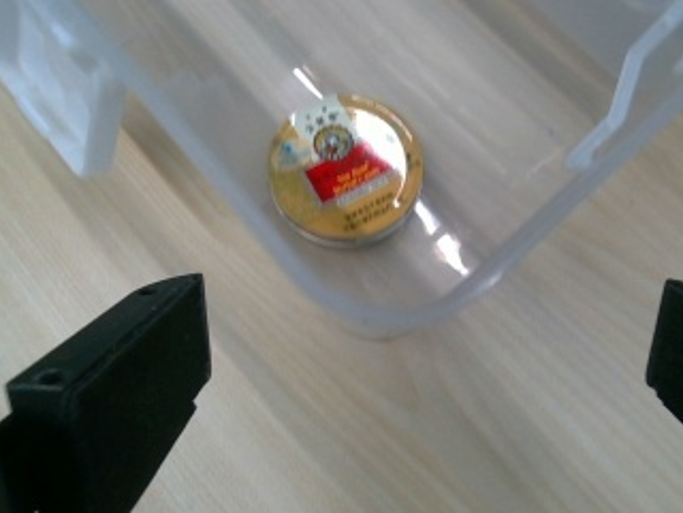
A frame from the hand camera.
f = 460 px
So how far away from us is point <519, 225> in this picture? Approx. 22.3 cm
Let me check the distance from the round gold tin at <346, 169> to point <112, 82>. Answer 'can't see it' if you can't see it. Approx. 9.8 cm
